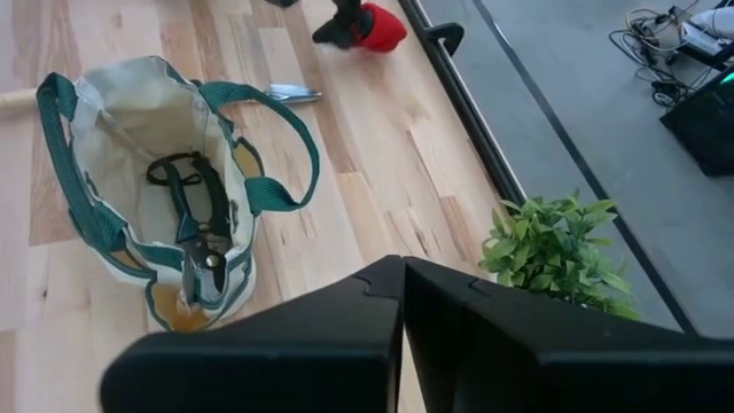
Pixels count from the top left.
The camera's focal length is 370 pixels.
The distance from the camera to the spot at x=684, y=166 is 88.1 inches.
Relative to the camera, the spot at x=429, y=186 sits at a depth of 19.8 inches.
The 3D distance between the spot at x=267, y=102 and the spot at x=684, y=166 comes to 109.3 inches.
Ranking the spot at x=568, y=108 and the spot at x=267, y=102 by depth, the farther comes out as the spot at x=568, y=108.
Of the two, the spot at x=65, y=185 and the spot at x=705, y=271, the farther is the spot at x=705, y=271.
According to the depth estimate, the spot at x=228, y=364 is 1.4 inches from the camera.
